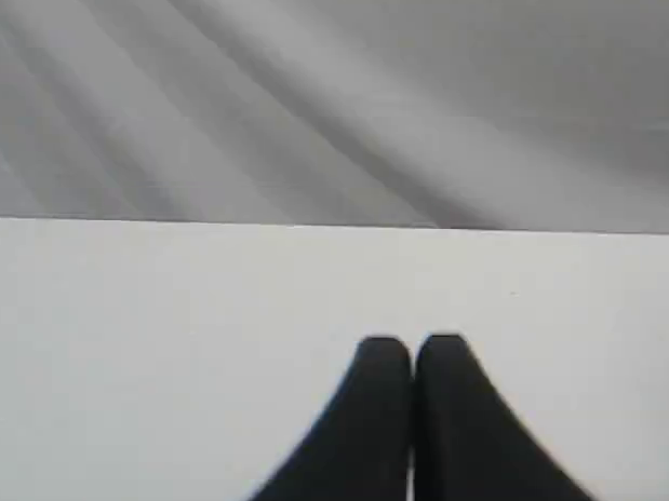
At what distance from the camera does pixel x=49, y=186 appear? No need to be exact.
53 in.
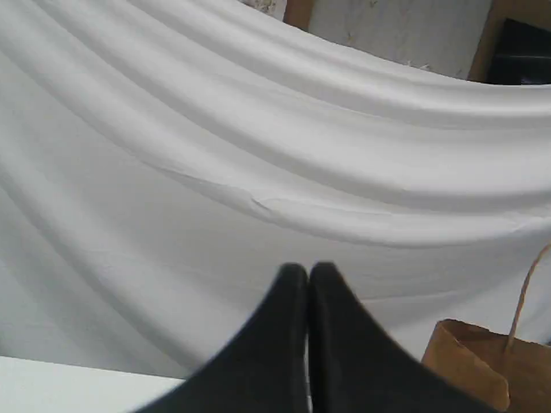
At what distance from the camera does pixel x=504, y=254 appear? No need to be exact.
57 in.
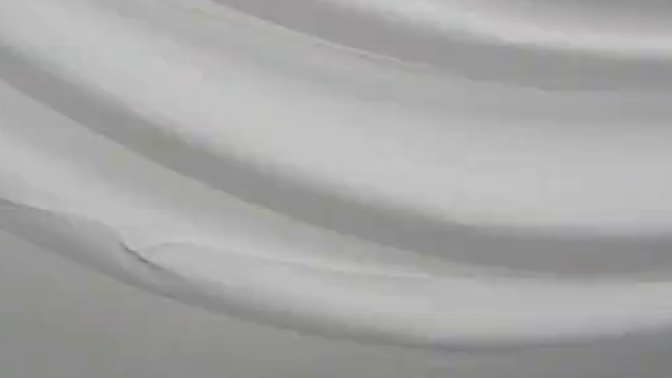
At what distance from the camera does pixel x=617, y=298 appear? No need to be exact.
56 in.
